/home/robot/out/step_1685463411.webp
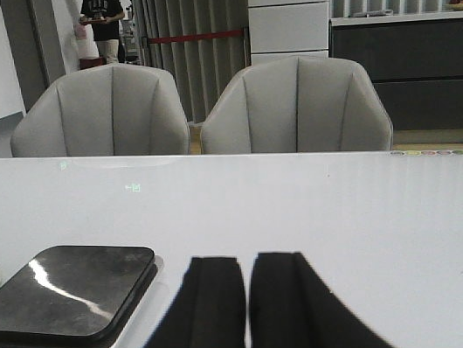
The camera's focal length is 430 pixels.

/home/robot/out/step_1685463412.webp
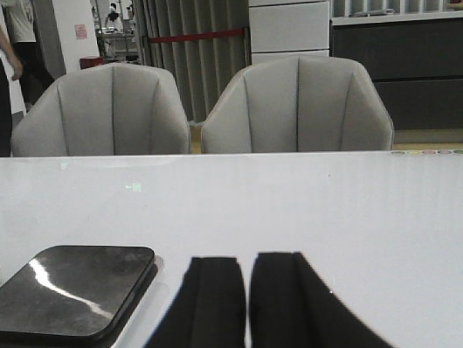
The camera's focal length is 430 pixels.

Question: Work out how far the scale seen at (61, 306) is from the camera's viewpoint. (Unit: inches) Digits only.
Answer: 15.5

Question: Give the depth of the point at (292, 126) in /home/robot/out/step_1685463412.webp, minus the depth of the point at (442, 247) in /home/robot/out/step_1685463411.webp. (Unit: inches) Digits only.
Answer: 26.2

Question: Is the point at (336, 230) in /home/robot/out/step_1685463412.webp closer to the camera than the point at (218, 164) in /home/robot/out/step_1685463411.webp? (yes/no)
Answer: yes

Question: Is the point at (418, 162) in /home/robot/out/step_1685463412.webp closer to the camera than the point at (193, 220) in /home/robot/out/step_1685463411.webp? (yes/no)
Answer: no

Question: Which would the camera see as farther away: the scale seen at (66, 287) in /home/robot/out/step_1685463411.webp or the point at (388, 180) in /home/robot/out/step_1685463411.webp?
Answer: point at (388, 180) in /home/robot/out/step_1685463411.webp

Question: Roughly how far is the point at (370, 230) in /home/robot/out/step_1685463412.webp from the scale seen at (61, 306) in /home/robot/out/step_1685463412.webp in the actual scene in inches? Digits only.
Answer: 14.6

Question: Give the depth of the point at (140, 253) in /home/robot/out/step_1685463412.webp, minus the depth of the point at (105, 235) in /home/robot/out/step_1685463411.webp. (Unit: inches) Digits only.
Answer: -5.3

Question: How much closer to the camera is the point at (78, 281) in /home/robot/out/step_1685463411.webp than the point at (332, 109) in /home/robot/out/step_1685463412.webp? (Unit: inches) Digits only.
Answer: 27.1

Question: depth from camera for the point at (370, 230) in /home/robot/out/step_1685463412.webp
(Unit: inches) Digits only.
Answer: 21.9

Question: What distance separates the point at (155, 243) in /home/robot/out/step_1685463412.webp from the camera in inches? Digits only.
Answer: 22.3

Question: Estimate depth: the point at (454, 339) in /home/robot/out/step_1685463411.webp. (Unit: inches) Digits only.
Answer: 14.6

